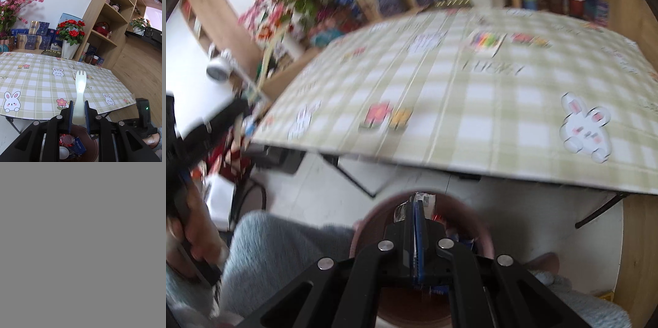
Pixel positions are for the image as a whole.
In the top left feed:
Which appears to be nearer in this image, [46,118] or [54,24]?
[46,118]

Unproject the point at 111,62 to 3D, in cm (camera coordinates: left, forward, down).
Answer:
(-40.7, 94.9, -24.4)

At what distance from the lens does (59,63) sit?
55.6 centimetres

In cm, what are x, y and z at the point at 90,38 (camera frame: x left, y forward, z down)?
(-13.9, 99.3, -61.6)

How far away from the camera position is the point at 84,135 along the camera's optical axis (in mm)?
385

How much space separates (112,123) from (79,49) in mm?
773

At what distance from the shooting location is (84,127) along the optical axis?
0.382 meters

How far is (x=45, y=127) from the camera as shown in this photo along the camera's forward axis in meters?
0.062

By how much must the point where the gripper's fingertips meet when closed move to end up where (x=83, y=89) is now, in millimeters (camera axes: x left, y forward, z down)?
(-10, 16, -22)

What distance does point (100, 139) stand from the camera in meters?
0.048

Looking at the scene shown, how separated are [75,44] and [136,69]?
28.27 inches

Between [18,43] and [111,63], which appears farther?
[111,63]

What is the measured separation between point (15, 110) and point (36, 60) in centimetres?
40.2

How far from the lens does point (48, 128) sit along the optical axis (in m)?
0.056

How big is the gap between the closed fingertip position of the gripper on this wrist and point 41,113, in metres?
0.163

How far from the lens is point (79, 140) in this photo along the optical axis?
387 millimetres

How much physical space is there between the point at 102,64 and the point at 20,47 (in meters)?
1.074

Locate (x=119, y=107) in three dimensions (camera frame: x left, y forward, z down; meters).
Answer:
(-0.238, 0.407, 0.157)

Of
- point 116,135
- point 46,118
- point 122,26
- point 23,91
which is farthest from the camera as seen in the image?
point 122,26

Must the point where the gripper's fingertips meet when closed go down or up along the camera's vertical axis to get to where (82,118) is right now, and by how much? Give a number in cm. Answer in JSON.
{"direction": "down", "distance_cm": 2.2}

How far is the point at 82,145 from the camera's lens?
1.161ft

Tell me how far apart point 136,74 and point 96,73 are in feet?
1.612

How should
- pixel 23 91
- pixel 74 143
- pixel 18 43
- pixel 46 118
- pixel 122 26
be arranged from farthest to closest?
1. pixel 122 26
2. pixel 18 43
3. pixel 74 143
4. pixel 23 91
5. pixel 46 118

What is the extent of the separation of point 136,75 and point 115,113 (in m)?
0.560

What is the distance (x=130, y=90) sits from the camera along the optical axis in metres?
0.751

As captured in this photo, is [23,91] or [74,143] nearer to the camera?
[23,91]

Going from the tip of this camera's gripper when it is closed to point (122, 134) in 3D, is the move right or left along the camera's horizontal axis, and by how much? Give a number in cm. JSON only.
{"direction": "right", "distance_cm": 4.0}
